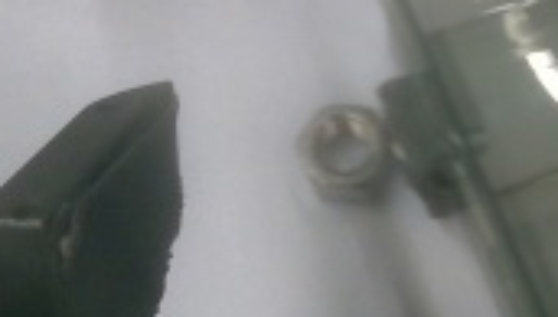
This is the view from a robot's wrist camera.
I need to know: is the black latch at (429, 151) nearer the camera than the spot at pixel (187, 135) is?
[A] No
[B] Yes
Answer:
B
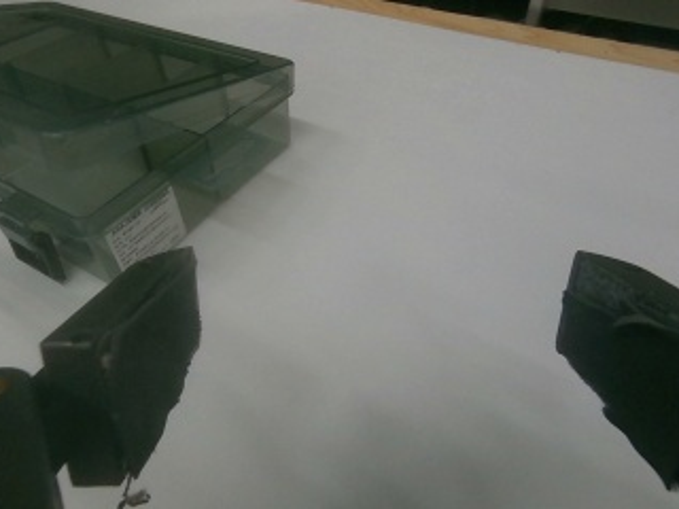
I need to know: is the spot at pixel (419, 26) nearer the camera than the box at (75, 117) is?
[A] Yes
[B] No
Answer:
B
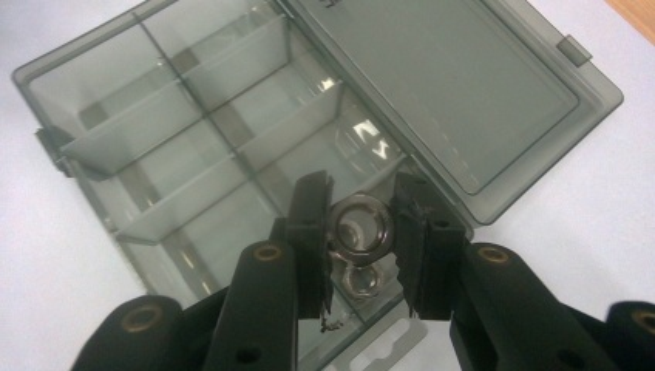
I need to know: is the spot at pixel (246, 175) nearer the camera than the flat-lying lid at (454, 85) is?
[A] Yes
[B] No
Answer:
A
